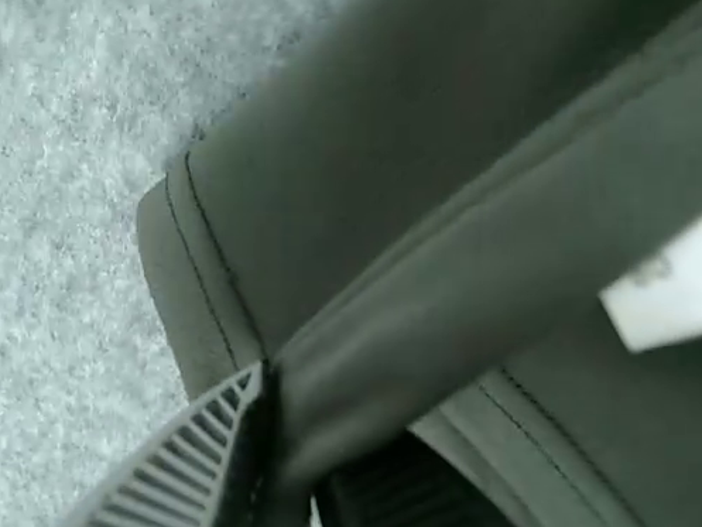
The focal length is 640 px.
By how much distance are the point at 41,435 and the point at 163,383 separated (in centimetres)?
5.0

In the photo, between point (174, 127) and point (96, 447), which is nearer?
point (174, 127)

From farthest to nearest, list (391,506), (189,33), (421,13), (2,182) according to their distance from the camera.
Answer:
(2,182) → (189,33) → (421,13) → (391,506)

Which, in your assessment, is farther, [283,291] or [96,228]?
[96,228]

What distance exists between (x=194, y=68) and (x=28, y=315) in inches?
3.57

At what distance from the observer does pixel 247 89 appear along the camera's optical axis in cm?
15.8

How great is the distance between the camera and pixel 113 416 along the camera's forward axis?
185mm

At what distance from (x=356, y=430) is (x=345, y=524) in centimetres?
1.8

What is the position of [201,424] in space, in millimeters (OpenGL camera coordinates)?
(-26, -28, -107)

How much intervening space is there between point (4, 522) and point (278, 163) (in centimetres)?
15.7

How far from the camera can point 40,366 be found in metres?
0.190

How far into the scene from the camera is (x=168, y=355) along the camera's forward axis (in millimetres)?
176

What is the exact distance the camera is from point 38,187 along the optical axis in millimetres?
180

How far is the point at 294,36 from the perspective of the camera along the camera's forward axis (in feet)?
0.501

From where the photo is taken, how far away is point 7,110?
0.179m

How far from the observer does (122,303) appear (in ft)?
0.583

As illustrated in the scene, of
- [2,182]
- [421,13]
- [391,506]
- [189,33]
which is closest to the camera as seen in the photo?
[391,506]

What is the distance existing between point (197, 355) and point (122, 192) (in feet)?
0.165

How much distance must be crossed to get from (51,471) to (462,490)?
0.502 ft

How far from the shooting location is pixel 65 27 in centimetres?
17.0

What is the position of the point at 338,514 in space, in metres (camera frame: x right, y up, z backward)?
(-0.002, -0.038, -0.095)

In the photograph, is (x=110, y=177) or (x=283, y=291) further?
(x=110, y=177)

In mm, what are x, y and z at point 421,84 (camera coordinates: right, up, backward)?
(15, 38, -136)
